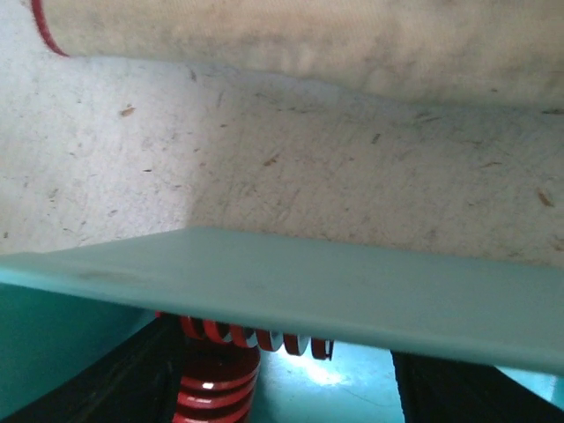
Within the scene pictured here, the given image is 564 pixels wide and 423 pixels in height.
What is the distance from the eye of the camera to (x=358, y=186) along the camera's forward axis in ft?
0.366

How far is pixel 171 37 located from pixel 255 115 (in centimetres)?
3.3

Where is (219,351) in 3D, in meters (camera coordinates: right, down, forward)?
(-0.019, 0.044, 0.106)

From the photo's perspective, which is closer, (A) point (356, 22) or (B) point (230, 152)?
(A) point (356, 22)

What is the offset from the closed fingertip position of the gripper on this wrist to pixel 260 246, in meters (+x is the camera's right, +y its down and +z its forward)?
(-0.006, -0.023, 0.001)

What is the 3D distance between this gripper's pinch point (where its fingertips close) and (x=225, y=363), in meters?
0.024

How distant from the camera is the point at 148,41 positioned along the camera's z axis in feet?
0.325

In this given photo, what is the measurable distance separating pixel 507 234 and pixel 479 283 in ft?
0.129

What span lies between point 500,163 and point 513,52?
37mm

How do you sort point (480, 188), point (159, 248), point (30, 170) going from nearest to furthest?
point (159, 248)
point (480, 188)
point (30, 170)

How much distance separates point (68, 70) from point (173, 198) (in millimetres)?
59

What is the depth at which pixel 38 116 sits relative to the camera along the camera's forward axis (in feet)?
0.414

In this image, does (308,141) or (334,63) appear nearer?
(334,63)

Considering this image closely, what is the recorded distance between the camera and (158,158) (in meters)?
0.122

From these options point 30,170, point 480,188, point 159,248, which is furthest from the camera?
point 30,170

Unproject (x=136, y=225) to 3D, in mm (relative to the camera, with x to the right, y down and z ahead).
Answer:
(-53, 6, 127)

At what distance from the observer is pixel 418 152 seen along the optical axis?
0.107 meters

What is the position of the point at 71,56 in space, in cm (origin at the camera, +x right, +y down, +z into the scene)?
(-7.4, -5.5, 12.1)

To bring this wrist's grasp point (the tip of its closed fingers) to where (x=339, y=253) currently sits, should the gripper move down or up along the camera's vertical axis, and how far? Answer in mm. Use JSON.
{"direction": "up", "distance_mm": 21}

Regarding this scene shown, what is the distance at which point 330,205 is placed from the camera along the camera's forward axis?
11.4 centimetres

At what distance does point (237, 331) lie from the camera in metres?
0.089

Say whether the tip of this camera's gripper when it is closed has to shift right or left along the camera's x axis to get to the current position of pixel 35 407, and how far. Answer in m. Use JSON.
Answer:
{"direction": "left", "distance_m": 0.039}

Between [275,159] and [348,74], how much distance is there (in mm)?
38

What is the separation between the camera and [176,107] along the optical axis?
118 millimetres

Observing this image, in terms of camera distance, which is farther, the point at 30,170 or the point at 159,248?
the point at 30,170

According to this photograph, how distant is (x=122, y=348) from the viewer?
70 millimetres

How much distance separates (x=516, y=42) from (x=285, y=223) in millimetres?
79
